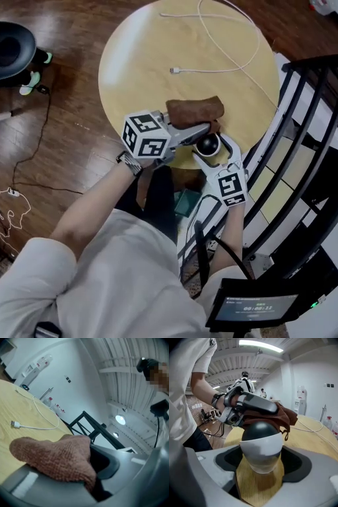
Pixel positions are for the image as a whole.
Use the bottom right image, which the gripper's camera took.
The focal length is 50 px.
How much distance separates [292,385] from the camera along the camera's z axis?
47.58 inches

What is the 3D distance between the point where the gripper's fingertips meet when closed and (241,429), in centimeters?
18.7

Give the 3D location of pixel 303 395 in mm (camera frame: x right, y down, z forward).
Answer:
(1532, -856, 965)

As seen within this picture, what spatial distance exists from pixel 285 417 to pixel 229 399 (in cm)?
13.6

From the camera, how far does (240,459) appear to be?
7.6 cm

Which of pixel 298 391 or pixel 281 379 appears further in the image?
pixel 281 379

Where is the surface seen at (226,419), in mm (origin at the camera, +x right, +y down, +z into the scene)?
(-70, -8, 127)

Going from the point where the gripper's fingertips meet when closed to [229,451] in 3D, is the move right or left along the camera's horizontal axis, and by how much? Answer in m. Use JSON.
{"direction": "left", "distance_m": 0.042}

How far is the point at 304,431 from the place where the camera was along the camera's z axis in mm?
158

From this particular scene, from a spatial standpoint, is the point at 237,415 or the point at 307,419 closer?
the point at 237,415

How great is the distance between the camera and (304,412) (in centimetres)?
116.9

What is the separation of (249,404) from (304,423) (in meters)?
0.332

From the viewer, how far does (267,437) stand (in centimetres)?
5.9

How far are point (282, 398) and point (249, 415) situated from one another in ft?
9.041

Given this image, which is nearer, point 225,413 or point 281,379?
point 225,413

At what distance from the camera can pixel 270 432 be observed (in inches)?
2.63

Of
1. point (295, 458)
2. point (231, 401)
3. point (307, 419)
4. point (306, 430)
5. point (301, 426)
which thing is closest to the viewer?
point (295, 458)

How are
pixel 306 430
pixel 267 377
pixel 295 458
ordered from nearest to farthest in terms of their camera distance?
pixel 295 458 < pixel 306 430 < pixel 267 377

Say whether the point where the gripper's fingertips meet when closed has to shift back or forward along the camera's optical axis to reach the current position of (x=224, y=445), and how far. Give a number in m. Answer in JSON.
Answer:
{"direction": "forward", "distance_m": 0.082}

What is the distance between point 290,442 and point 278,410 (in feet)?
0.438

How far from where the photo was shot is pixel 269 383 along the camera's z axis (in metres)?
2.634

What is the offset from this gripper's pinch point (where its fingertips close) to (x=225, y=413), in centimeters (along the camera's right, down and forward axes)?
(-8.5, -7.4, 2.0)

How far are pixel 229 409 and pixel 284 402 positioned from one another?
2.429 meters

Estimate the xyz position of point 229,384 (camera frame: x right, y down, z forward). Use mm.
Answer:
(-2243, -3311, 3668)

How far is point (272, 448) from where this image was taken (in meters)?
0.059

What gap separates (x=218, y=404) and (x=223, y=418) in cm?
7.0

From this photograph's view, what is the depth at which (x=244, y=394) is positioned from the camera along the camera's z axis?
0.122 metres
